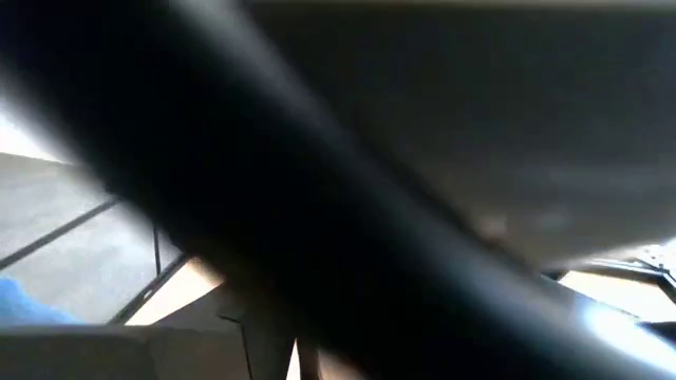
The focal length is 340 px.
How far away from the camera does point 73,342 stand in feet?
0.11

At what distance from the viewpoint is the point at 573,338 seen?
0.06 m

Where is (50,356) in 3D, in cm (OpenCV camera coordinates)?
(-3.0, 1.7, 3.5)

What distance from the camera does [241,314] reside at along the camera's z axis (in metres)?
0.06

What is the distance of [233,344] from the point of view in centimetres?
5.5

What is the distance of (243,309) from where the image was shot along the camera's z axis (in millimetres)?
63

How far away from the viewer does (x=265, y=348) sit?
0.230 feet

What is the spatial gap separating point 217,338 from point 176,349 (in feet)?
0.04

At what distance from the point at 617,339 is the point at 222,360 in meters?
0.06

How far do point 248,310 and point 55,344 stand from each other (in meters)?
0.03

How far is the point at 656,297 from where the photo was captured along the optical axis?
1.620 feet

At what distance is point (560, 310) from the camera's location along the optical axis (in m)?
0.06

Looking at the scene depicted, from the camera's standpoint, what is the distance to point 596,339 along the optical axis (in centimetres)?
5.2

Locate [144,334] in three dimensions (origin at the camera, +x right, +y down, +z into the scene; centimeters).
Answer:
(-2.0, 1.5, 3.5)

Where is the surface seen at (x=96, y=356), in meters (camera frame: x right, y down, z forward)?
(-0.025, 0.017, 0.035)
